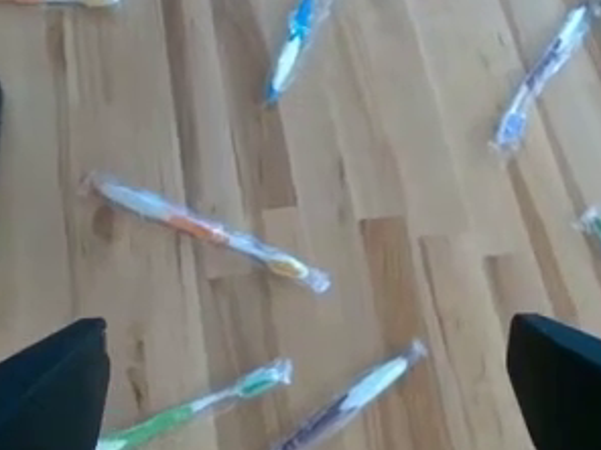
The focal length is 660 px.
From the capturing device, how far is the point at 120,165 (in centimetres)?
52.8

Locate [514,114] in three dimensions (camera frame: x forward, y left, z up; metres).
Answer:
(0.571, -0.182, 0.094)

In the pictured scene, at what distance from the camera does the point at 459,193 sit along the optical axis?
1.791ft

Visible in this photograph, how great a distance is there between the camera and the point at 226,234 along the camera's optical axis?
51.0 cm

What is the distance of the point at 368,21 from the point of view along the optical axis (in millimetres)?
601

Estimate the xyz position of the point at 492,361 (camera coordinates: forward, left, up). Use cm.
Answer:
(49.8, -14.2, -10.2)

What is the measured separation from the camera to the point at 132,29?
0.576m

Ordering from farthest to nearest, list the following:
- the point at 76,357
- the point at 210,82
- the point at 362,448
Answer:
1. the point at 210,82
2. the point at 362,448
3. the point at 76,357

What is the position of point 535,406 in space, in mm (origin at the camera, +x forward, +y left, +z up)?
(101, -35, -27)

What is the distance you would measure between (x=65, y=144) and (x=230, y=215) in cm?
15.0

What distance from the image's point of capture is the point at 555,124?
0.578m

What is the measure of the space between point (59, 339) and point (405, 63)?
535 millimetres

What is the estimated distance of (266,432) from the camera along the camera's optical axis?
1.520 feet

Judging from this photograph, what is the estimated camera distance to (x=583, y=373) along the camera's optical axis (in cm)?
8.9

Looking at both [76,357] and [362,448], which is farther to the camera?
[362,448]

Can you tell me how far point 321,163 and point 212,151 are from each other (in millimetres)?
91

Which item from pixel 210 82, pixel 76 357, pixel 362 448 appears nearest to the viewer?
pixel 76 357

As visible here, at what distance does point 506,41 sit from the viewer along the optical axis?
1.989 feet

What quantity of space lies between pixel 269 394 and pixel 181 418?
0.211 ft

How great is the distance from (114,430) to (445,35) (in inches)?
17.20

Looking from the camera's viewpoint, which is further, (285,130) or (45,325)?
(285,130)

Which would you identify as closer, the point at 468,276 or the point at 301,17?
the point at 468,276

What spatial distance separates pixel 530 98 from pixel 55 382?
0.565 meters
